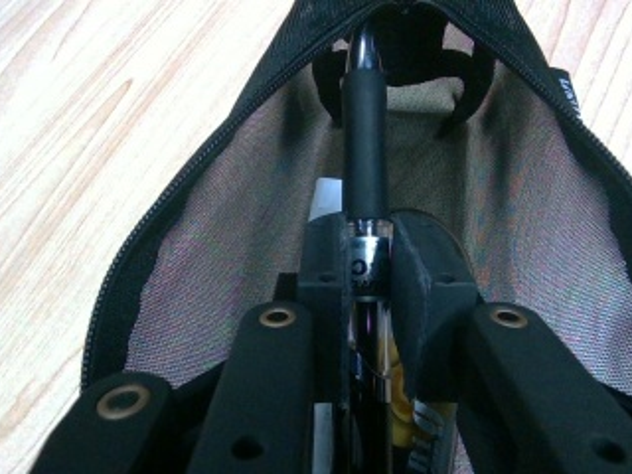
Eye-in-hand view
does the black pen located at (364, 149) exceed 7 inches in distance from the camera No.
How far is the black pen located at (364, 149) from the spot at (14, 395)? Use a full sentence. A straight line from the black pen located at (364, 149) to the spot at (14, 395) would be 15.3 centimetres long.
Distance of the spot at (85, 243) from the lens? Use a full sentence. Measured from the camera, the spot at (85, 243) is 17.5 centimetres away.
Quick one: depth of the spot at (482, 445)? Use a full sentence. The spot at (482, 445) has a depth from the camera of 6.6 centimetres.
